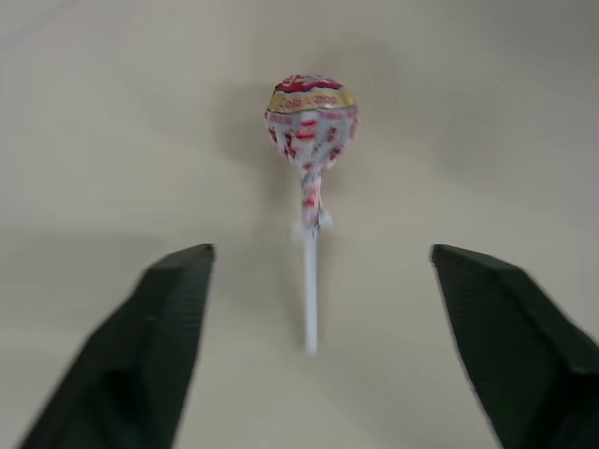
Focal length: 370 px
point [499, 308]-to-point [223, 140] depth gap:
5.5 cm
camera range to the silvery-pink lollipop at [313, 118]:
11.0 cm
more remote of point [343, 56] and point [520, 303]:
Point [343, 56]
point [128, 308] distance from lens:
7.0 cm
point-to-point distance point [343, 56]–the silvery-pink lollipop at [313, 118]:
3.2 cm
